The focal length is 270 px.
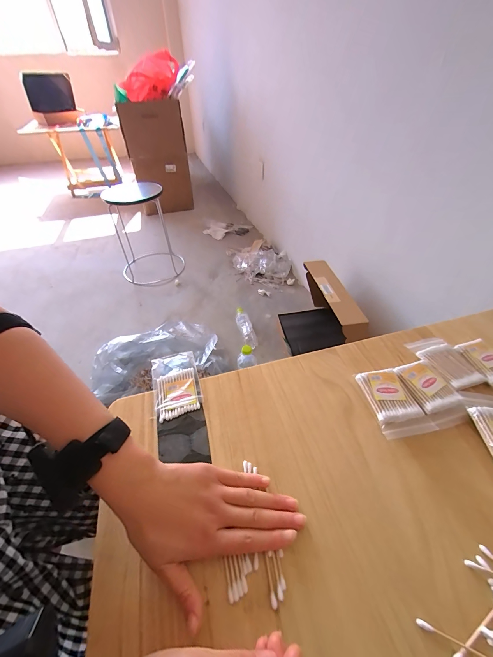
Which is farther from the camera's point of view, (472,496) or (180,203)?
(180,203)

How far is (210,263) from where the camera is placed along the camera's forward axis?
1682mm

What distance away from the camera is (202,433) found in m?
0.349

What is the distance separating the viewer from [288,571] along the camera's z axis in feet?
0.825

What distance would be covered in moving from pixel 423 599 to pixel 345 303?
687mm

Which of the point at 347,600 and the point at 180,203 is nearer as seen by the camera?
the point at 347,600

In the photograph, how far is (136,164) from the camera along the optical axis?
81.08 inches

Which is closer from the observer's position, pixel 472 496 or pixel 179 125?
pixel 472 496

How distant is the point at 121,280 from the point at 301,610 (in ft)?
5.397

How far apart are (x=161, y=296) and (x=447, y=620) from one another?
4.807ft

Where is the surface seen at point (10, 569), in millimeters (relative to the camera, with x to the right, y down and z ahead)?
(-230, 235, 265)

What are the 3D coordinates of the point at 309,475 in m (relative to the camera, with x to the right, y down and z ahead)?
(0.071, 0.168, 0.308)

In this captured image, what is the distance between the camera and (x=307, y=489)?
299 millimetres

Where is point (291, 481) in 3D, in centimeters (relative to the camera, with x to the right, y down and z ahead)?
(5.1, 17.2, 30.5)

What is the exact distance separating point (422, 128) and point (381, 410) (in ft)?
2.592

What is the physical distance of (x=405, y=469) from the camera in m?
0.308

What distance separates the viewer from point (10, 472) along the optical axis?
311mm

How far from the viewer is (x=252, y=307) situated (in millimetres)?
1365

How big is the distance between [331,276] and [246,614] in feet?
2.861

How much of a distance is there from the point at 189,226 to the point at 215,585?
6.926ft

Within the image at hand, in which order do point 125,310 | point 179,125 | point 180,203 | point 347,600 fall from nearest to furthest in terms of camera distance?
point 347,600 < point 125,310 < point 179,125 < point 180,203

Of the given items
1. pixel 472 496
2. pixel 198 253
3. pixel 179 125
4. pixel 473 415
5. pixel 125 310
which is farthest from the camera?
pixel 179 125

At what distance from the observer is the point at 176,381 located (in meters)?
0.399
